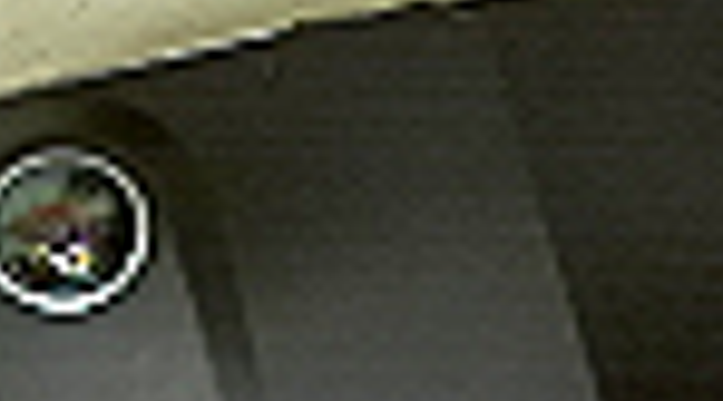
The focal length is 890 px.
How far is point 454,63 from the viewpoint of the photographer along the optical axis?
35.5 centimetres

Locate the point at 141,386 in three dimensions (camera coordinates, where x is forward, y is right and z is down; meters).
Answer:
(0.320, -0.074, 0.064)

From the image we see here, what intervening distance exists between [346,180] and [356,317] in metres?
0.05

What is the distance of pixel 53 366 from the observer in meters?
0.32

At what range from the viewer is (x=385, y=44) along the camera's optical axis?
353mm

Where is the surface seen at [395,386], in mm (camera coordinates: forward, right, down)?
(330, 13, 69)

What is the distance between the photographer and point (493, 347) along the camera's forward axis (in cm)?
33.6

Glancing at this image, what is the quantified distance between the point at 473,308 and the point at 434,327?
0.056ft

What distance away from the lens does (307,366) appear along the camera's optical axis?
0.33m

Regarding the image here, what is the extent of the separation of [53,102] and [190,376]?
108 millimetres

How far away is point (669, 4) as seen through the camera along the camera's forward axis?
1.428 feet

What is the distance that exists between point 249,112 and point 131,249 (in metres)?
0.07

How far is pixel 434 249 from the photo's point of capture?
0.34 meters

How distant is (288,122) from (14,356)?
123mm

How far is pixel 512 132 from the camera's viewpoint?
0.35m

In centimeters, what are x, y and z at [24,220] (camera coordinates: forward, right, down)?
(31.3, -11.0, 0.6)

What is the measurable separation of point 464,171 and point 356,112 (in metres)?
0.05

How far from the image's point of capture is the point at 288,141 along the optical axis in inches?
13.40
